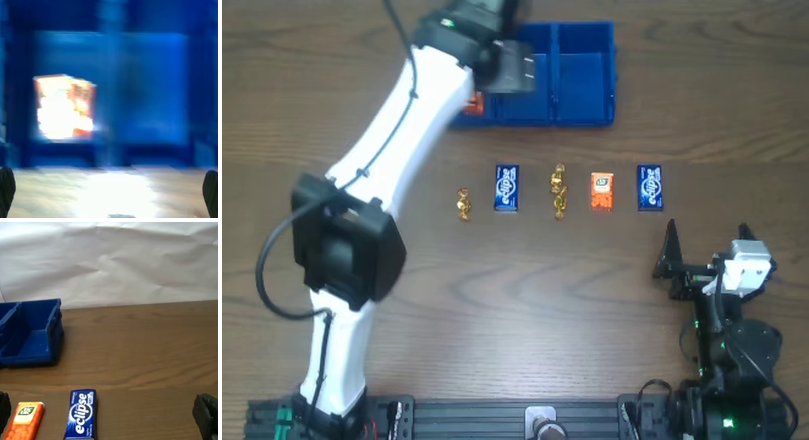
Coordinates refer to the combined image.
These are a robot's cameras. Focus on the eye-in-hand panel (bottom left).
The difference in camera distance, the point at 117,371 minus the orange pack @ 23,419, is 0.099 metres.
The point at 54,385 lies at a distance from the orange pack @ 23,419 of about 0.081 metres.
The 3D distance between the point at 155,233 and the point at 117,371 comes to 0.365 metres.
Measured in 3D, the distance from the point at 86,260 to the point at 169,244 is 0.221 metres.
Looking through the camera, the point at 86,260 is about 0.526 metres away.
